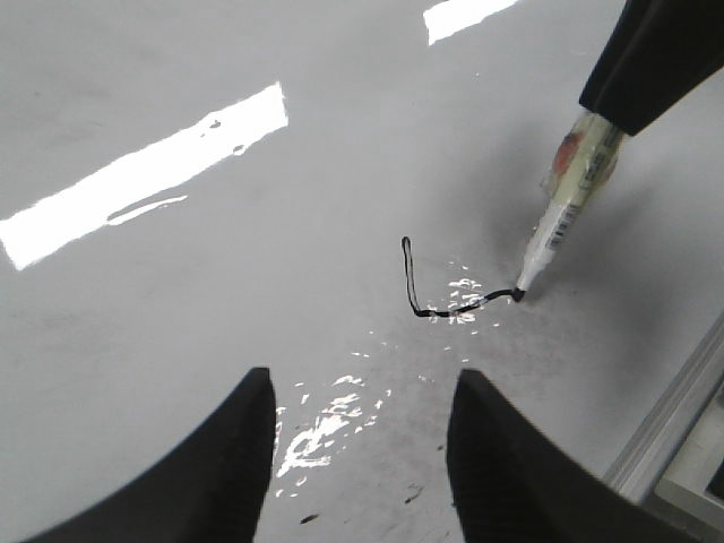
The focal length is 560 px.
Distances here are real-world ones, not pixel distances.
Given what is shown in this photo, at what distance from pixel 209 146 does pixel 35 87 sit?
7.4 centimetres

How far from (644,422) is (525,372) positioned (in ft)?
0.235

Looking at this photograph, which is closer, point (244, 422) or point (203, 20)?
point (244, 422)

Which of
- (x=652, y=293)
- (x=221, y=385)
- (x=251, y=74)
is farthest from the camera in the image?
(x=652, y=293)

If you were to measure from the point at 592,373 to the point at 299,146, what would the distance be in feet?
0.626

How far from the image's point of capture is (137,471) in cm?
20.2

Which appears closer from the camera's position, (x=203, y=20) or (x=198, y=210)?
(x=198, y=210)

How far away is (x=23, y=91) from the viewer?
23.8cm

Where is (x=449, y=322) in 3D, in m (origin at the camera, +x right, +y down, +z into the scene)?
(0.042, 0.036, 0.272)

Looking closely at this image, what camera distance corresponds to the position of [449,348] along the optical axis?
0.267 meters

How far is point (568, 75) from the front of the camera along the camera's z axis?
0.378 m

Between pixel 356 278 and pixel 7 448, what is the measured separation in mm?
148

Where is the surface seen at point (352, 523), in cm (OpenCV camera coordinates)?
(-0.4, 10.8, 22.1)

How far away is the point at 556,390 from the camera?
27.9 cm

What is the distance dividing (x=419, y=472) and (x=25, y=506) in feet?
0.479

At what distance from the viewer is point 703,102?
423mm

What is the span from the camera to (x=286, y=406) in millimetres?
229

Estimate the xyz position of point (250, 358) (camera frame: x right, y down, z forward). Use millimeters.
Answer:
(-46, 45, 231)

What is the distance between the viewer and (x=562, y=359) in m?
0.288

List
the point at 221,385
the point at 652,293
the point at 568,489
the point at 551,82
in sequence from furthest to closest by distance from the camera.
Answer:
the point at 551,82 → the point at 652,293 → the point at 221,385 → the point at 568,489

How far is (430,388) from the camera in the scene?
0.838ft

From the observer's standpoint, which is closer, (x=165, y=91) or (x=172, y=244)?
(x=172, y=244)

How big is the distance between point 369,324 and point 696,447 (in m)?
0.362
